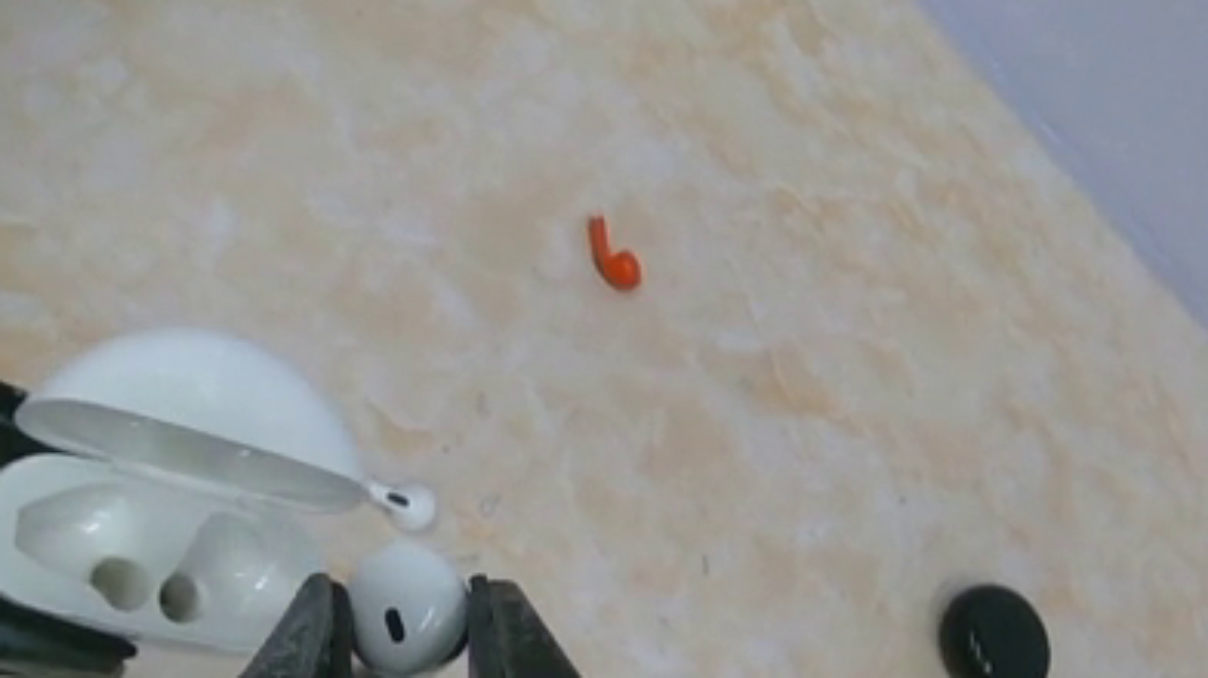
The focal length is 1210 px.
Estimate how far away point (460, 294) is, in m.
0.450
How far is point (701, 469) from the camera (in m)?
0.471
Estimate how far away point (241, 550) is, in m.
0.163
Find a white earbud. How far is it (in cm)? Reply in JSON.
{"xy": [405, 593], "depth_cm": 14.0}
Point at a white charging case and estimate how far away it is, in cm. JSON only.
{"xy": [152, 531], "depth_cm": 15.7}
